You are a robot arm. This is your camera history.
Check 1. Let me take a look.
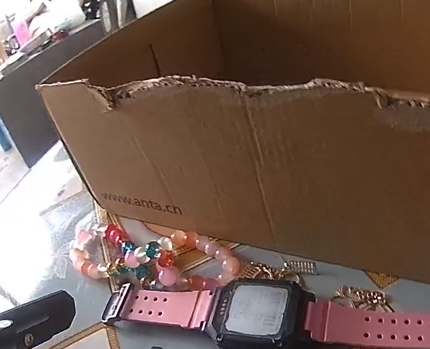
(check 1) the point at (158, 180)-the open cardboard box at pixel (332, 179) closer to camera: the open cardboard box at pixel (332, 179)
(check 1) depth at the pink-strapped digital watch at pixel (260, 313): 17.8 centimeters
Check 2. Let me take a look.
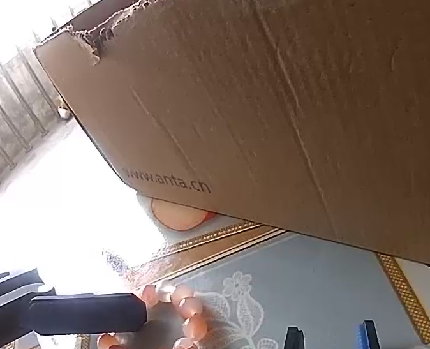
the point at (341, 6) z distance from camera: 7.8 centimeters
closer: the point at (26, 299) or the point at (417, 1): the point at (417, 1)
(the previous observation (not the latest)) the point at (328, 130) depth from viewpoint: 14.8 centimeters
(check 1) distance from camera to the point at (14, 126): 147.9 centimeters
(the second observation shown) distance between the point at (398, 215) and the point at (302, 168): 3.6 centimeters
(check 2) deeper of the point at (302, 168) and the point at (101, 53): the point at (101, 53)
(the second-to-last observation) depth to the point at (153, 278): 23.3 centimeters
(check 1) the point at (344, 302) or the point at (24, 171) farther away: the point at (24, 171)
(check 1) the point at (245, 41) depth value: 40.1 centimeters
